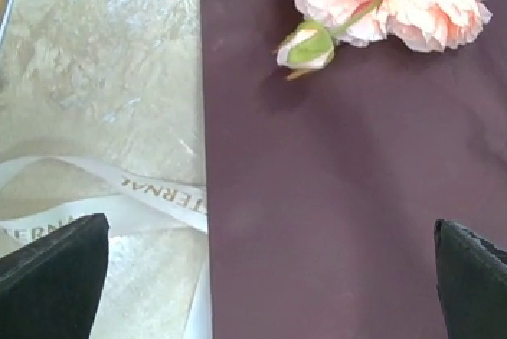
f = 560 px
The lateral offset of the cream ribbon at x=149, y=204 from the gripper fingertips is 7.9 centimeters left.
